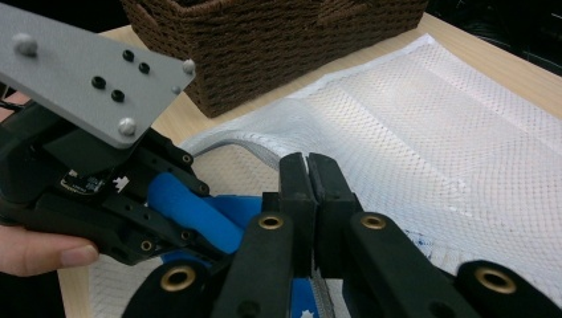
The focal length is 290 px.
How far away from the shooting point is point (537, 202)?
0.259 m

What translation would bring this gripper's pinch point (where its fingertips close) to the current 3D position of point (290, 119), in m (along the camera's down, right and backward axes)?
(-0.049, 0.003, -0.205)

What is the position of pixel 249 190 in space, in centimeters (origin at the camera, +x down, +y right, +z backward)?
(2.9, -2.8, -26.7)

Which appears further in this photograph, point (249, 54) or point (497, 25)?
point (497, 25)

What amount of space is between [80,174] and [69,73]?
0.048 m

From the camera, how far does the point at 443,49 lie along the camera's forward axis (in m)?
0.394

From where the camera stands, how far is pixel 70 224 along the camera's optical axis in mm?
128

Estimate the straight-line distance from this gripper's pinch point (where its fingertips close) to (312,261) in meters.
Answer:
0.037

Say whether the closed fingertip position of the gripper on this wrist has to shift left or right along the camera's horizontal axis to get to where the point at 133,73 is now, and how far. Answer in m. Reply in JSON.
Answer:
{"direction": "left", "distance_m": 0.065}

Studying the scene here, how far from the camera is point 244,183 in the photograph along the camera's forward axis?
27.3cm

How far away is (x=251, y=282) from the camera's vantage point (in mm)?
54

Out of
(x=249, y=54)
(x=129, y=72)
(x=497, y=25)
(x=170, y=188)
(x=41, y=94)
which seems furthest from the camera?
(x=497, y=25)

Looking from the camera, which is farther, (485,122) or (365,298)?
(485,122)

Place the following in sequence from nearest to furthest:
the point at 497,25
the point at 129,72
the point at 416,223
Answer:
the point at 129,72 → the point at 416,223 → the point at 497,25

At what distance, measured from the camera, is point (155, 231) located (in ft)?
0.501

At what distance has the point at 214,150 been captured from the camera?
0.298 meters

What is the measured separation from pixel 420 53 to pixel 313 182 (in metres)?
0.390

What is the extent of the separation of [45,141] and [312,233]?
114mm

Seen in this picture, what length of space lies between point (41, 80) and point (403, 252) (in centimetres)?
11.0

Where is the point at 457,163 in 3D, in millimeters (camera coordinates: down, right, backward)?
(5, 177, -285)

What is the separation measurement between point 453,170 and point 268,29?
0.760ft

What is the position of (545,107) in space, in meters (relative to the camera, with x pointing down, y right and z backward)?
(-0.060, 0.315, -0.340)

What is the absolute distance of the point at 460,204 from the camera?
0.257m

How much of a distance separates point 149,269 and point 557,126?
0.435 metres

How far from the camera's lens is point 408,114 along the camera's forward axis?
1.075 ft

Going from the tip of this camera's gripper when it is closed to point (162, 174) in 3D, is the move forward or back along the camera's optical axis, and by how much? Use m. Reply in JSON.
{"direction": "forward", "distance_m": 0.062}

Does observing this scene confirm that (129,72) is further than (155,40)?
No
